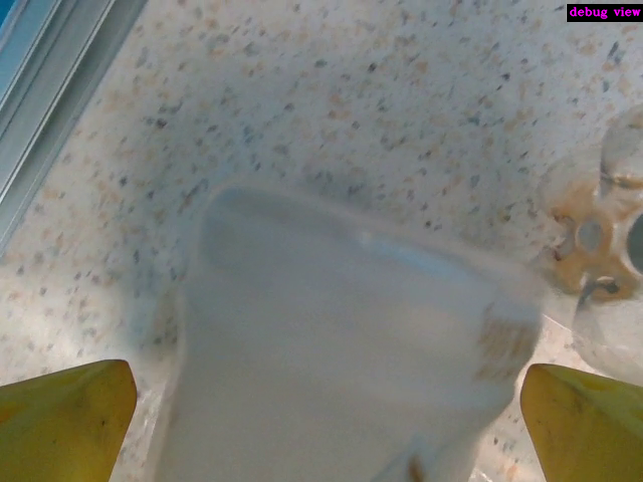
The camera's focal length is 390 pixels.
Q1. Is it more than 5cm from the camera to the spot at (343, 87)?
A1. Yes.

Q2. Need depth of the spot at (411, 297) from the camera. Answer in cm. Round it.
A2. About 11cm.

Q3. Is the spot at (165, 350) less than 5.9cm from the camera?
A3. No.

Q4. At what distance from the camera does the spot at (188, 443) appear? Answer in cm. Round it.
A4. About 12cm.

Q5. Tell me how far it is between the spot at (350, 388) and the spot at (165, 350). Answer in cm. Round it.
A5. About 6cm.

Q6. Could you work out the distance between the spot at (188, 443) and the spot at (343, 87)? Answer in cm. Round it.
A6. About 12cm.

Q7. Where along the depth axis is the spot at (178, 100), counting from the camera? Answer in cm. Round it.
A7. About 11cm.

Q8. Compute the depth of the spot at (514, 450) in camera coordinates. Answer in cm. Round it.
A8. About 12cm.

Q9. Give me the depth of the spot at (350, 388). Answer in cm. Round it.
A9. About 11cm.

